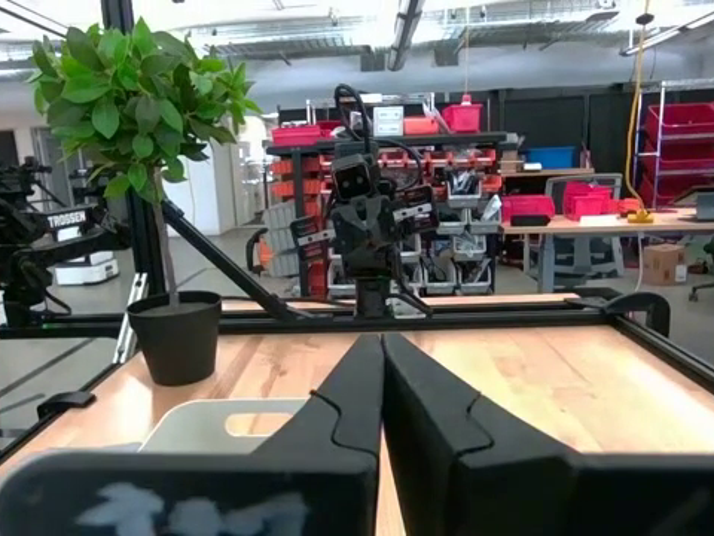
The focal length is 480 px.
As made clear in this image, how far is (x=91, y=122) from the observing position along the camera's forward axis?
0.471 m

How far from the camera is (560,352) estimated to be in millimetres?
685

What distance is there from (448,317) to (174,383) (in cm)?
43.3

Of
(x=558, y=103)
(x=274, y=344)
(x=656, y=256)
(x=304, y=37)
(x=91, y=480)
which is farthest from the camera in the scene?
(x=304, y=37)

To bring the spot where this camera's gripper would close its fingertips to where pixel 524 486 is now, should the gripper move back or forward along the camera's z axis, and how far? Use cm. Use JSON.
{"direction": "back", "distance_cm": 6.7}

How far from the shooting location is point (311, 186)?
9.599 feet

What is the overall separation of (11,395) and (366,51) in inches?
175.66

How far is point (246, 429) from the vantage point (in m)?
0.504

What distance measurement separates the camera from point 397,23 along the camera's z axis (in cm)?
493.8

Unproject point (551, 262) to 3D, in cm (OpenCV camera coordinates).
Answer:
(114.8, -3.1, 292.9)

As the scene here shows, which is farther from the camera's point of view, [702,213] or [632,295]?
[702,213]

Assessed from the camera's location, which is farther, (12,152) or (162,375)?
(12,152)

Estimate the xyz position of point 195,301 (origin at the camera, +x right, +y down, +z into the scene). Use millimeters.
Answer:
(-231, 48, 678)

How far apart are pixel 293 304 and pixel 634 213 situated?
2330mm

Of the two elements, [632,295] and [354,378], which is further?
[632,295]

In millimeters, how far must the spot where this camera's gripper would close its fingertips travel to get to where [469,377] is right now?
536

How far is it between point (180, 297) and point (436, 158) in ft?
6.571

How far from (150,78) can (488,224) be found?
2089mm

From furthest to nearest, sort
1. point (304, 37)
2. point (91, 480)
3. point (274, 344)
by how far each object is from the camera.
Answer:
point (304, 37), point (274, 344), point (91, 480)

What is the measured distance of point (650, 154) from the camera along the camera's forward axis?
4.222m

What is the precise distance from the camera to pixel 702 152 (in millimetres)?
4261

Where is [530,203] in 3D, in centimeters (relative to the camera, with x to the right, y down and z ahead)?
(93.0, -34.9, 265.5)

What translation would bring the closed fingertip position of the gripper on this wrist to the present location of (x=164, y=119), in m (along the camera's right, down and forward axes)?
(-0.205, -0.173, 0.381)

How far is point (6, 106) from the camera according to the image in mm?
4570

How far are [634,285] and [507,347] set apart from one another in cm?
325.1

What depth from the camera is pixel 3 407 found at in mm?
2390

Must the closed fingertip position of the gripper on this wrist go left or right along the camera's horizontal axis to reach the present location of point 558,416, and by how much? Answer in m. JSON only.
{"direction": "right", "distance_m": 0.207}
